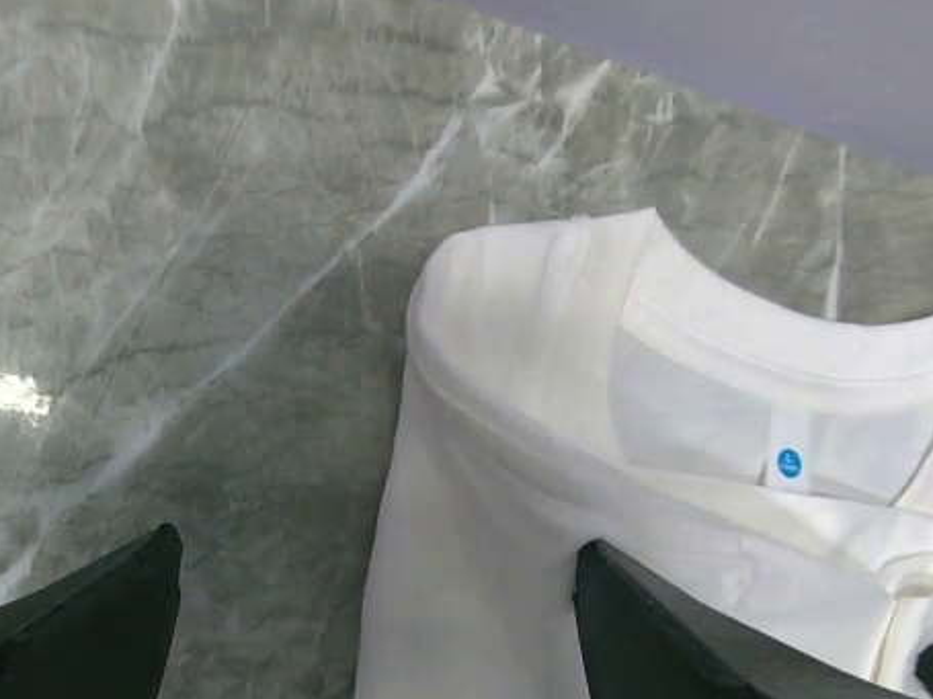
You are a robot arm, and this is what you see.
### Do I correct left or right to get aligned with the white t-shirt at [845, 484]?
right

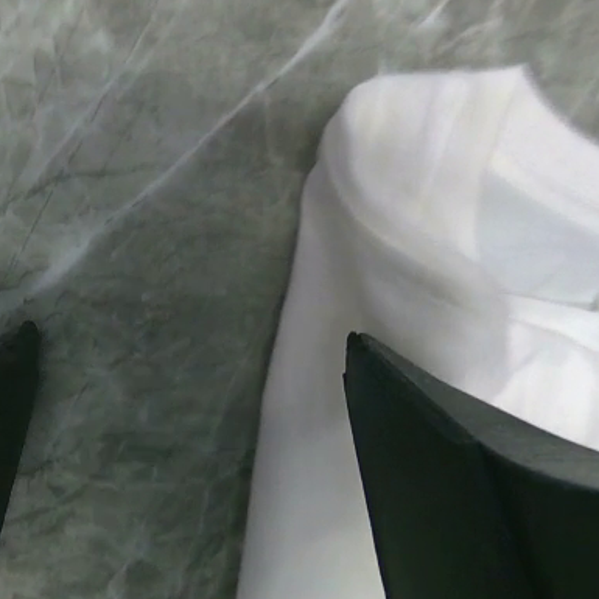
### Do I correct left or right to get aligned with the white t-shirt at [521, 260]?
right

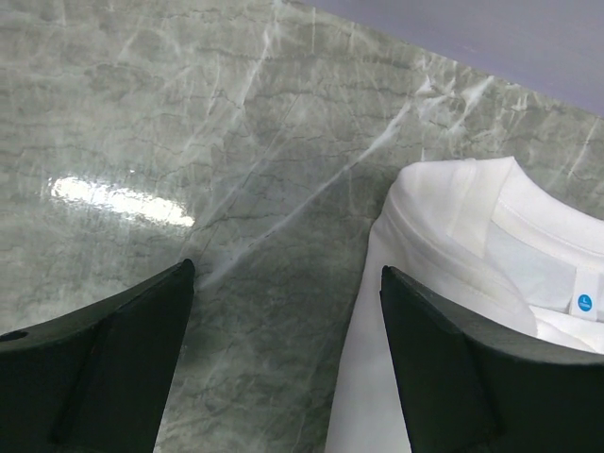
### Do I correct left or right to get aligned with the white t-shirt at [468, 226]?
right

